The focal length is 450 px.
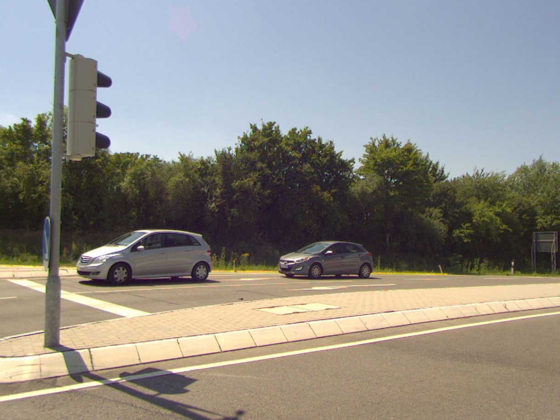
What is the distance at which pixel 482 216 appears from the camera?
41.7m

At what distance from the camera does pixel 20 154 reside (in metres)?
30.3

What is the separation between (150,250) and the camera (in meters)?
13.3

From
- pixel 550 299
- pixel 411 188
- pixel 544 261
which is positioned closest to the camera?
pixel 550 299

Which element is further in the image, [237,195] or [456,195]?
[456,195]

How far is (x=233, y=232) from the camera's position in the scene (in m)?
34.7

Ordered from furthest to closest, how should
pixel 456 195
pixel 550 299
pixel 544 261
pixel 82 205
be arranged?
pixel 544 261 > pixel 456 195 > pixel 82 205 > pixel 550 299

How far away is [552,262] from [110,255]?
5337cm

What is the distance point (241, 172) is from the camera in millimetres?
35538

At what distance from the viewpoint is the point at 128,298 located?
946cm

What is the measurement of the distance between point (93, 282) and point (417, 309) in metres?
8.67

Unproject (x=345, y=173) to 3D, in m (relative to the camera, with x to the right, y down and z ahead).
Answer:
(5.81, -3.10, 41.03)

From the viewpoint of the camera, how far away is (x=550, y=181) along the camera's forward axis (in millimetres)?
50241

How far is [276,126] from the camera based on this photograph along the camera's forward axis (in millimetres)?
38979

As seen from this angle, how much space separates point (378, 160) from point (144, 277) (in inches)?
1067

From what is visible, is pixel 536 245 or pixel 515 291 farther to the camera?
pixel 536 245

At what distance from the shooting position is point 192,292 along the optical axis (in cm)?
1083

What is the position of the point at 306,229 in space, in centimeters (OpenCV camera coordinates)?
(222, 160, 3856)

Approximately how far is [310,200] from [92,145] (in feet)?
104

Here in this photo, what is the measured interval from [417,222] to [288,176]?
523 inches

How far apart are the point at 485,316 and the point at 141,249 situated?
916cm

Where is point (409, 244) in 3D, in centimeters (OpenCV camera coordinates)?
(1141, 298, 4073)

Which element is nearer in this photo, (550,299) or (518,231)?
(550,299)
